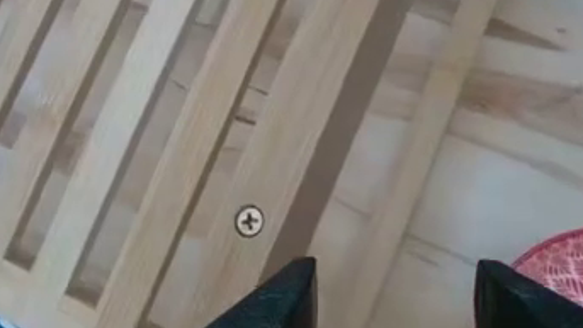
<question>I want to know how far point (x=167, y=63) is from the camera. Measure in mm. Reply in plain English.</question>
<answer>The distance between the lens and point (x=167, y=63) is 177 millimeters.</answer>
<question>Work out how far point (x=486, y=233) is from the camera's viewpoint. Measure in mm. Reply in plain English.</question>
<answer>The distance from the camera to point (x=486, y=233) is 295 millimeters.</answer>
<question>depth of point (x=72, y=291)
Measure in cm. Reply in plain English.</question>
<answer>Point (x=72, y=291) is at a depth of 17.1 centimeters.</answer>
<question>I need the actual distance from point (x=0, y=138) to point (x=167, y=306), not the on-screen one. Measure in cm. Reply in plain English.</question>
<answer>Straight-line distance, point (x=0, y=138) to point (x=167, y=306): 8.7 centimeters.</answer>
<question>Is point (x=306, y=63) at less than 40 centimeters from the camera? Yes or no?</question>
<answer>yes</answer>
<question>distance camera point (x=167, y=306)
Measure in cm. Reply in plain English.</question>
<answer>Measured from the camera, point (x=167, y=306) is 16.0 centimeters away.</answer>
